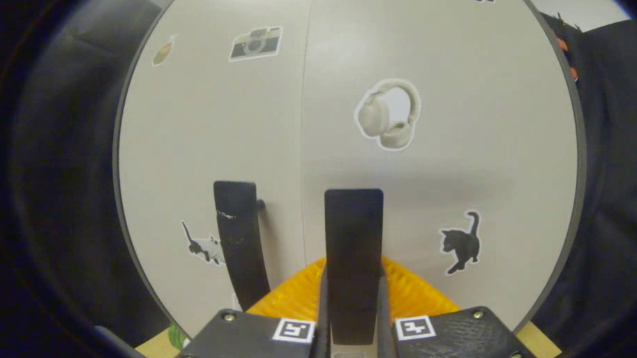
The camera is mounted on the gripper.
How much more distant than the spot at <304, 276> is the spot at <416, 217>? 2.2 centimetres
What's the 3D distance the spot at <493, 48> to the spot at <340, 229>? 20.2 centimetres
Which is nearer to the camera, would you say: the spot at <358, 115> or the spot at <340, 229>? the spot at <340, 229>
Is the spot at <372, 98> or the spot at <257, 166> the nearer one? the spot at <372, 98>
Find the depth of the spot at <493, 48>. 11.1 centimetres
